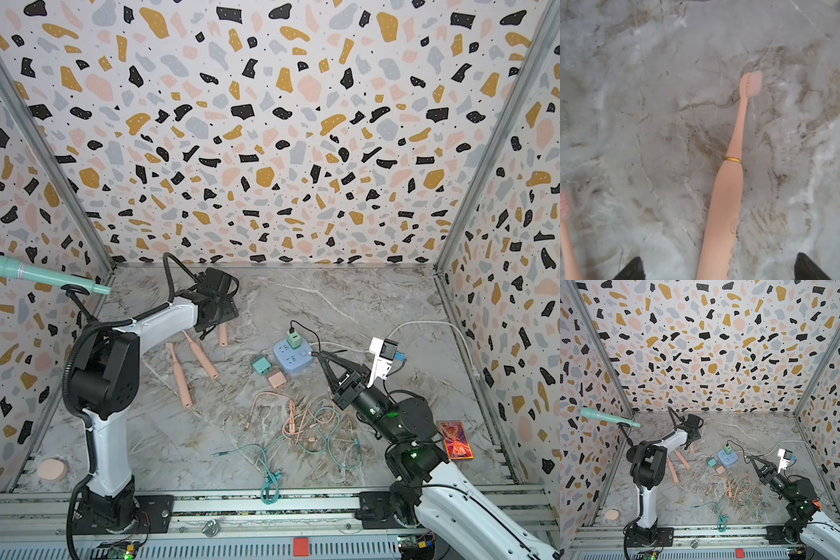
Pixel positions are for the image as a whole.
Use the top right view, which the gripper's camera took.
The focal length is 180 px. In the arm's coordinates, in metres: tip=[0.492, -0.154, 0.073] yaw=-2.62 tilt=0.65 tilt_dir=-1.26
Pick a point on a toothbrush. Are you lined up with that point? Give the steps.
Toothbrush: pixel (727, 195)
Spot straight below the gripper: (708, 244)
Gap right in the picture ≈ 0.013 m
Gap up in the picture ≈ 0.033 m
Picture right, in the arm's axes = (cos(yaw), sin(yaw)) = (cos(-2.62), sin(-2.62)) = (-0.867, -0.498)
Picture up, in the arm's axes = (-sin(yaw), cos(yaw)) = (0.498, -0.867)
Move = gap right · picture right + gap up · picture up = 0.013 · (-0.867, -0.498) + 0.033 · (0.498, -0.867) = (0.005, -0.035) m
Goal = tip + move = (0.492, -0.154) + (0.005, -0.035) = (0.497, -0.189) m
Distance to move = √(0.005² + (-0.035)²) = 0.035 m
Lined up (within 0.02 m)? 0.035 ≥ 0.02, so no
